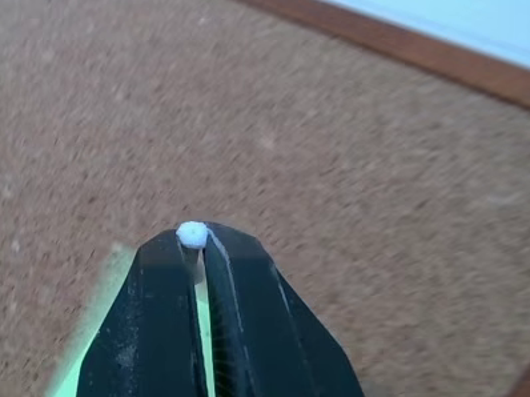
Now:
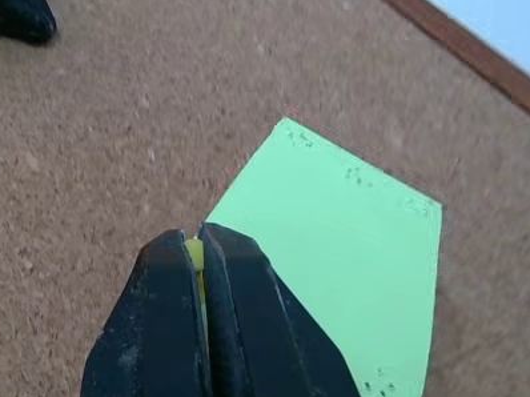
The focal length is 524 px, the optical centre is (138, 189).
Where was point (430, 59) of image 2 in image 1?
[295, 45]
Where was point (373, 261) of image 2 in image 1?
hidden
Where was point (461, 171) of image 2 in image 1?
[341, 153]
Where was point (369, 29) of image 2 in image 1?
[228, 37]
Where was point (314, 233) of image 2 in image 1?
hidden
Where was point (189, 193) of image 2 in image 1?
[55, 275]
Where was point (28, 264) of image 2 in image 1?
out of view
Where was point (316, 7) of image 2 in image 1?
[172, 34]
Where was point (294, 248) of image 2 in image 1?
hidden
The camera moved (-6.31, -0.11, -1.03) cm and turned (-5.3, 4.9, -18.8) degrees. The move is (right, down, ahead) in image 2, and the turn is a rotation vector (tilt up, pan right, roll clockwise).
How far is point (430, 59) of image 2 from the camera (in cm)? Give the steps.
In image 1: (295, 45)
Lens distortion: small
Corrected for the turn = (295, 45) rotated by (5.3, -4.9, 18.8) degrees = (297, 48)
Parallax in x = 297 - 430 = -133 px
Pixels from centre = 297 - 138 = 159 px
Depth = (focal length · move right - pixels from centre · move ahead) / parallax = (524 · (-6.31) - 159 · (-1.03)) / (-133) = (-3306.44 - (-163.77)) / (-133) = -3142.67 / (-133) = 23.6 cm
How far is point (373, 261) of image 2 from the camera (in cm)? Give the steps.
In image 1: hidden, so can't triangulate
Estimated depth ≈ 13.6 cm
